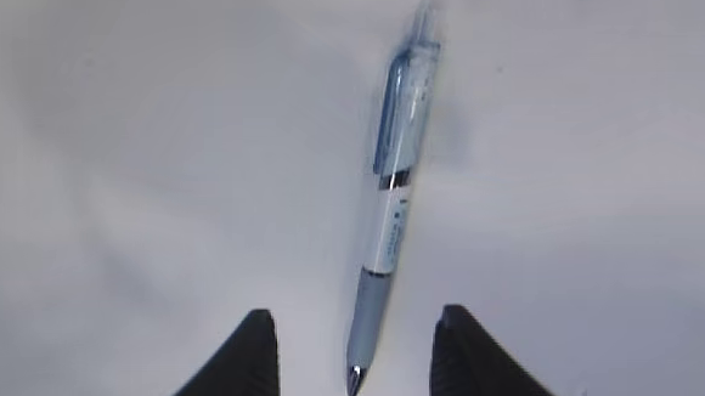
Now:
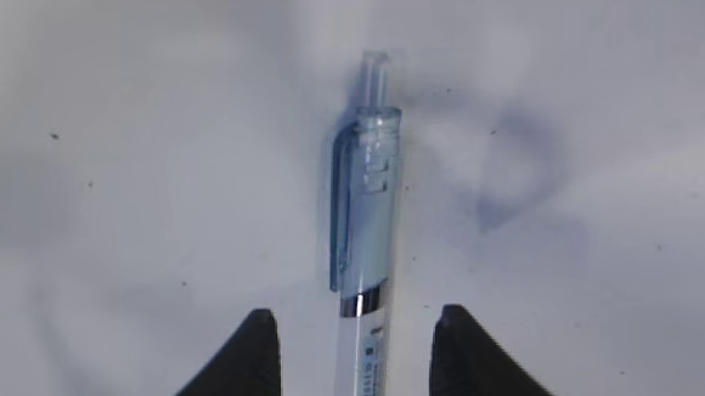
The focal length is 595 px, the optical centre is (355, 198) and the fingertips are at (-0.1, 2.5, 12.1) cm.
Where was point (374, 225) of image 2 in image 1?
[412, 125]
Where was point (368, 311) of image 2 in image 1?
[399, 186]
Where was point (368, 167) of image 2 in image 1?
[414, 81]
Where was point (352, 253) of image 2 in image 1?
[393, 143]
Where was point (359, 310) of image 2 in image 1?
[391, 185]
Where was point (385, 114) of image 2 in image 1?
[430, 47]
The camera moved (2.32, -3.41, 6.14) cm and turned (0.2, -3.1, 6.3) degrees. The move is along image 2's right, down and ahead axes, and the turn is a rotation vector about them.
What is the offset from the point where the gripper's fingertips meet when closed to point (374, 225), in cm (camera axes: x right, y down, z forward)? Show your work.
Same point in image 1: (412, 125)
Lens distortion: small
Corrected for the turn = (412, 125) rotated by (-0.2, 3.1, -6.3) degrees = (436, 119)
Shift in y = 119 - 225 = -106 px
Pixels from centre = 119 - 198 = -79 px
Depth = (focal length * move down - pixels from centre * move ahead) / shift = (595 * (-3.41) - (-79) * 6.14) / (-106) = (-2028.95 - (-485.06)) / (-106) = -1543.89 / (-106) = 14.6 cm
Right of the camera = (x - centre x) * depth / focal length = (374 - 355) * 14.6 / 595 = 0.5 cm
Down from the camera = (y - centre y) * depth / focal length = (225 - 198) * 14.6 / 595 = 0.7 cm
Offset = (right, down, depth) - fingertips = (0.5, 0.7, 14.6) - (-0.1, 2.5, 12.1) = (0.6, -1.8, 2.5) cm
If I closed now, would that point be between the fingertips? no
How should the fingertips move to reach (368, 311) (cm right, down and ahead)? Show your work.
Same point in image 1: (399, 186)
Lens distortion: small
Corrected for the turn = (399, 186) rotated by (-0.2, 3.1, -6.3) degrees = (430, 181)
Shift in y = 181 - 311 = -130 px
Pixels from centre = 181 - 198 = -17 px
Depth = (focal length * move down - pixels from centre * move ahead) / shift = (595 * (-3.41) - (-17) * 6.14) / (-130) = (-2028.95 - (-104.38)) / (-130) = -1924.57 / (-130) = 14.8 cm
Right of the camera = (x - centre x) * depth / focal length = (368 - 355) * 14.8 / 595 = 0.3 cm
Down from the camera = (y - centre y) * depth / focal length = (311 - 198) * 14.8 / 595 = 2.8 cm
Offset = (right, down, depth) - fingertips = (0.3, 2.8, 14.8) - (-0.1, 2.5, 12.1) = (0.4, 0.3, 2.7) cm
If I closed now, would that point be between the fingertips? no
